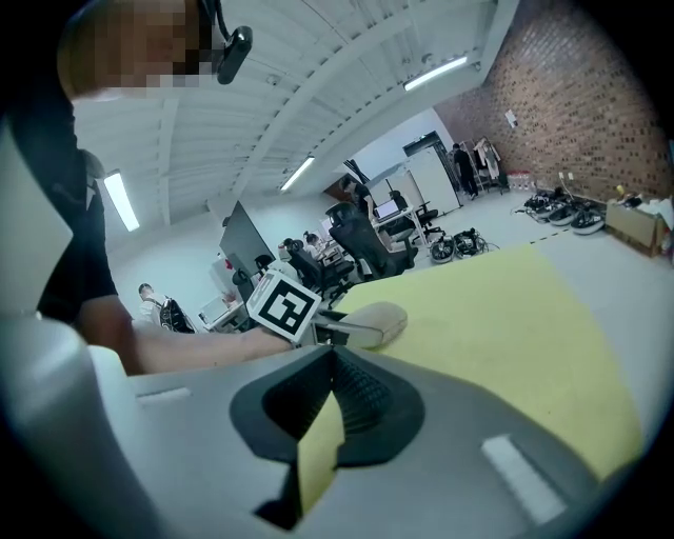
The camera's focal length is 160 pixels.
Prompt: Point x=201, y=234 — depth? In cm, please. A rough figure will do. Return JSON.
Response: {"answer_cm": 257}

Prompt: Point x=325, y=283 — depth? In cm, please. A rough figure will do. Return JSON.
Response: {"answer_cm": 217}

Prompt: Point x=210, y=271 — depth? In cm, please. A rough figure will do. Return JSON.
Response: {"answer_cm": 253}

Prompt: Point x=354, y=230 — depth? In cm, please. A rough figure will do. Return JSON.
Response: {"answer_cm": 124}

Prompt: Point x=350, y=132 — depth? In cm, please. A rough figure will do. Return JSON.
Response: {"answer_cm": 286}

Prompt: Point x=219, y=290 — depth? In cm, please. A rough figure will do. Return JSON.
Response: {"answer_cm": 259}

